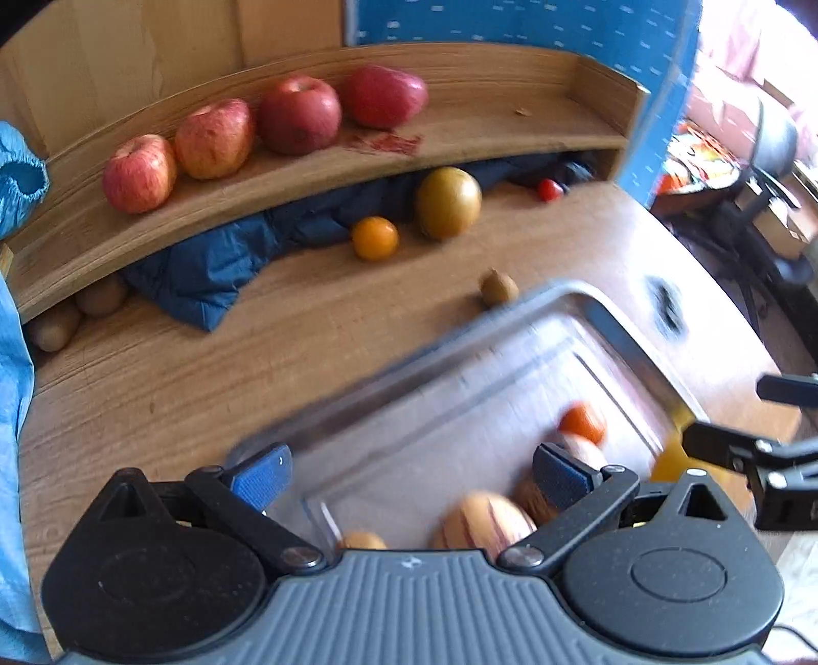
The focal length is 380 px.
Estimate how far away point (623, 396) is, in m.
0.239
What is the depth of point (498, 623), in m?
0.043
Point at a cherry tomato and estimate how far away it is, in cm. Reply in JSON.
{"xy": [549, 190], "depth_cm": 34.0}
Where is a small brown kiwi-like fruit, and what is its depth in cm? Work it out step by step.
Pixel: (498, 289)
Endpoints: (494, 269), (502, 304)
Size in pixels = √((502 - 494)² + (304 - 269)²) = 36 px
True size ≈ 2.5 cm
Distance from the camera = focal length × true size / size in pixels = 380 × 2.5 / 36 = 26.4 cm
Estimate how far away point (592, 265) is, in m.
0.306
